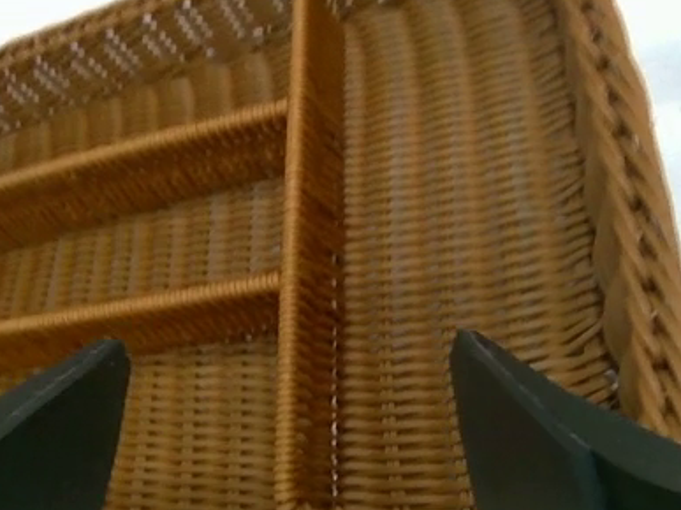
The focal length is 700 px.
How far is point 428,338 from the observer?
0.934 ft

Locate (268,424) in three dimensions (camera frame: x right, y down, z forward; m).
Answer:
(-0.031, 0.073, 0.298)

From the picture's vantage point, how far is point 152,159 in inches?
13.18

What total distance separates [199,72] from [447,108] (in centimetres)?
16.1

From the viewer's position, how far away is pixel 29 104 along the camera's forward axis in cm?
43.6

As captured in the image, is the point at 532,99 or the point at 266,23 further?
the point at 266,23

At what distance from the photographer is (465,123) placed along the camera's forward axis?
321 mm

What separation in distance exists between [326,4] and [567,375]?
0.695 ft

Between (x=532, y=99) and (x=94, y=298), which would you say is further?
(x=94, y=298)

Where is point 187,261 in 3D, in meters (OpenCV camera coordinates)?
(-0.078, 0.003, 0.352)

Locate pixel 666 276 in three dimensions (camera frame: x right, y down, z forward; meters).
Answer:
(0.097, 0.007, 0.209)

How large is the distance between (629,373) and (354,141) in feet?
0.568

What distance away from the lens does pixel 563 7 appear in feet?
0.907

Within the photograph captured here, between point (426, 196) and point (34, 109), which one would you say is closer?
point (426, 196)

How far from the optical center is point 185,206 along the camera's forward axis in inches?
14.45

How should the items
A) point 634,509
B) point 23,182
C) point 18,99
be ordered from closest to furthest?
1. point 634,509
2. point 23,182
3. point 18,99

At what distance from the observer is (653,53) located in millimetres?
310

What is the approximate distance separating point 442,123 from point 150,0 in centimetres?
17.7

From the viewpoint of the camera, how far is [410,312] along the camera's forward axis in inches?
11.52

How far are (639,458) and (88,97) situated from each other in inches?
16.54

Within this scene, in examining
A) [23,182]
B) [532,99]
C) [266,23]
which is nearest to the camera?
[532,99]

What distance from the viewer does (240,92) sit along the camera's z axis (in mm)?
390

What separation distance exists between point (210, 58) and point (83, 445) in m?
0.320
